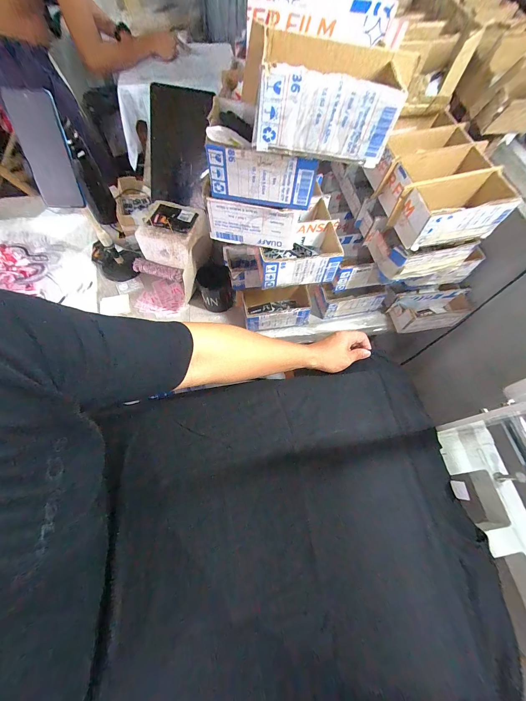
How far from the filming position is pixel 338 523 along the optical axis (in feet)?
1.30

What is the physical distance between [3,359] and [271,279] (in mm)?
416

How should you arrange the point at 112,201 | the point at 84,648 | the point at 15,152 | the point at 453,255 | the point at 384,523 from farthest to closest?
1. the point at 15,152
2. the point at 112,201
3. the point at 453,255
4. the point at 384,523
5. the point at 84,648

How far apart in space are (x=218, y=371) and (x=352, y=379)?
25.8 centimetres

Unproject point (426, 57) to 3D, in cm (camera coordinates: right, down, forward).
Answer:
(29.4, -52.6, 48.1)

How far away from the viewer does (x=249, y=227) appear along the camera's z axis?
0.45 metres

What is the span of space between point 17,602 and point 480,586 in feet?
1.89

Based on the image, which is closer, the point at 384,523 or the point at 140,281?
the point at 384,523

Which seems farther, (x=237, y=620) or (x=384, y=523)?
(x=384, y=523)

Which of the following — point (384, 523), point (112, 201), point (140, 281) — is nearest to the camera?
point (384, 523)

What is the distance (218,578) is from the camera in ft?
1.21

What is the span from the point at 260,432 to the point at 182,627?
25.9 centimetres

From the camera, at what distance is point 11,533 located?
0.591ft

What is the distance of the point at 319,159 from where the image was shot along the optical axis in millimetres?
334

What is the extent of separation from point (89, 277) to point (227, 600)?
0.83 meters

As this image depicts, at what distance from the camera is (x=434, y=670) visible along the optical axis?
333mm

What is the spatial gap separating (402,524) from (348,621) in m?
0.14

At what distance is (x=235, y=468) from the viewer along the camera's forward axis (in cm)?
42.8

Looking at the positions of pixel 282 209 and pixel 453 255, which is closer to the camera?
pixel 282 209

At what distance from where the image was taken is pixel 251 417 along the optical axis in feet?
1.50

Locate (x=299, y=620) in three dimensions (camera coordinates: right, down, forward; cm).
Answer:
(4.8, 35.2, 34.9)

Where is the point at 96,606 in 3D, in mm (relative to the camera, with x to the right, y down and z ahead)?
(-205, 314, 329)

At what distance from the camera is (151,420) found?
432mm
